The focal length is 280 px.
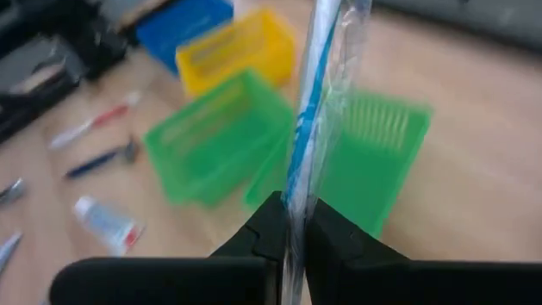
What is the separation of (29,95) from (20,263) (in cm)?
31.8

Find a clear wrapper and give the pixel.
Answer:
(312, 100)

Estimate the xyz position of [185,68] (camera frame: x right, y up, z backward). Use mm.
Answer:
(-121, 119, -396)

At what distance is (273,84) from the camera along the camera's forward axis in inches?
15.41

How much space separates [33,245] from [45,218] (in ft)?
0.122

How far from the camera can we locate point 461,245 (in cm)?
23.2

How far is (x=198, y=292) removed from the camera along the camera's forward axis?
0.114 ft

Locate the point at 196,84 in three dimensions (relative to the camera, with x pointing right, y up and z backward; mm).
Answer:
(-106, 97, -395)

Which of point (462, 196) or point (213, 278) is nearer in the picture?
point (213, 278)

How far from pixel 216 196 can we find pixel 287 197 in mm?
232

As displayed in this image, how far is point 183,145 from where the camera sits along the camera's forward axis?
35.6 centimetres

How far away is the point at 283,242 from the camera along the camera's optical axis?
6.9 centimetres

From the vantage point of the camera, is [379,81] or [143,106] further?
[143,106]

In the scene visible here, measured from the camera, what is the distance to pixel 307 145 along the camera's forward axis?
0.086 meters

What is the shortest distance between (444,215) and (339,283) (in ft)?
0.767

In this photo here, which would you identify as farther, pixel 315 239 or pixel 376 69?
pixel 376 69

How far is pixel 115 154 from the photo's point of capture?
406mm

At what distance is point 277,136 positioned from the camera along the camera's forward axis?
0.285 metres
